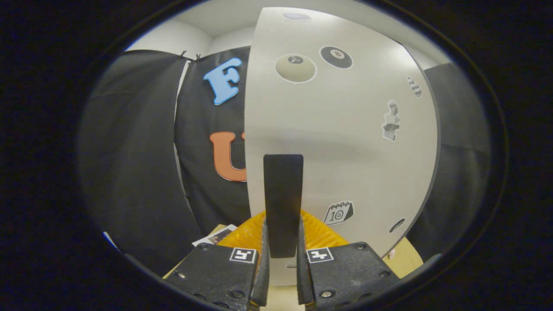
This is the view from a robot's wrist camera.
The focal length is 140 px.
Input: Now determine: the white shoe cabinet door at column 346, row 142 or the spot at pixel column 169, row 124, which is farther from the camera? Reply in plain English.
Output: Ranking the white shoe cabinet door at column 346, row 142 and the spot at pixel column 169, row 124 by depth, the farther comes out as the spot at pixel column 169, row 124.
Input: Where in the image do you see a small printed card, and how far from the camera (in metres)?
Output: column 216, row 236, 0.428 m
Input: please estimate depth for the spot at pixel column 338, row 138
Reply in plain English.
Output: The estimated depth of the spot at pixel column 338, row 138 from the camera is 0.134 m.
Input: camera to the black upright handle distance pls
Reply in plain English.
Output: The black upright handle has a depth from the camera of 0.111 m.
